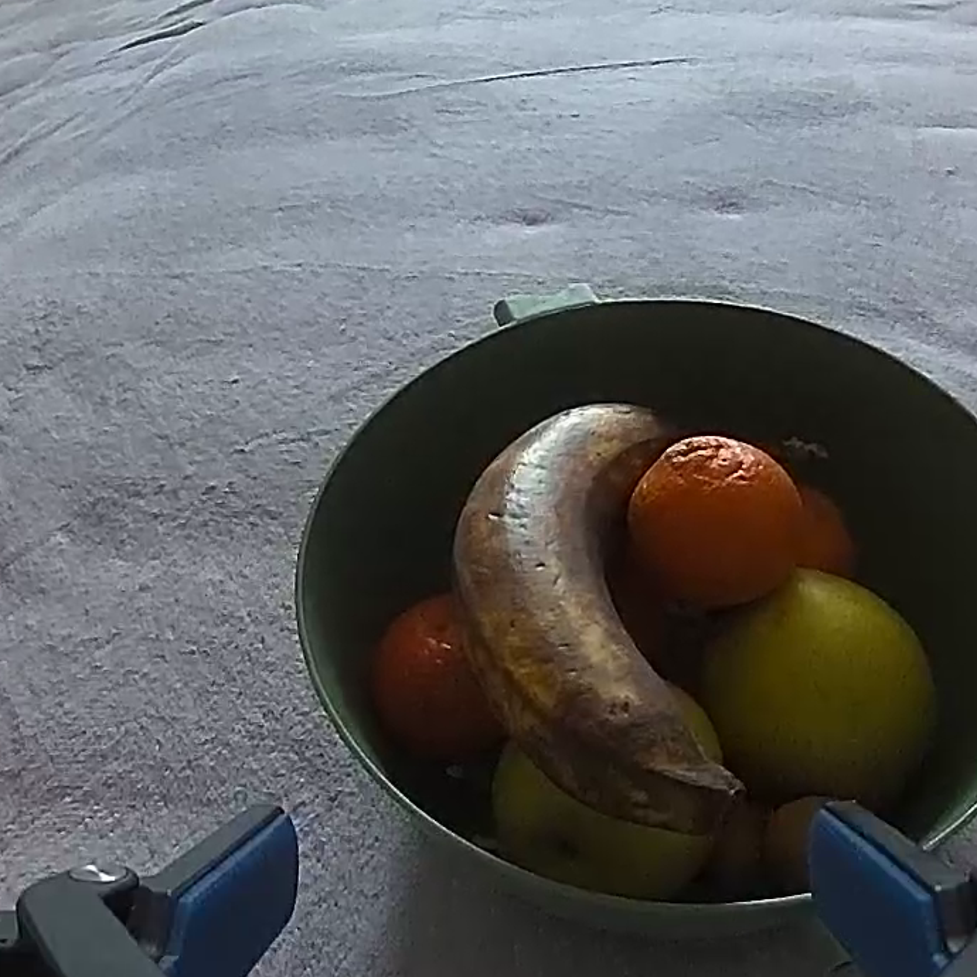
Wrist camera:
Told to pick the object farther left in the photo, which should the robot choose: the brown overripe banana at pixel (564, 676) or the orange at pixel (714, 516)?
The brown overripe banana
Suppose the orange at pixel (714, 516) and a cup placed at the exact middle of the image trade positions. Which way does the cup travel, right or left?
Right
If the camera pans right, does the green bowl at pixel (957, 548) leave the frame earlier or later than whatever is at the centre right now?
Later
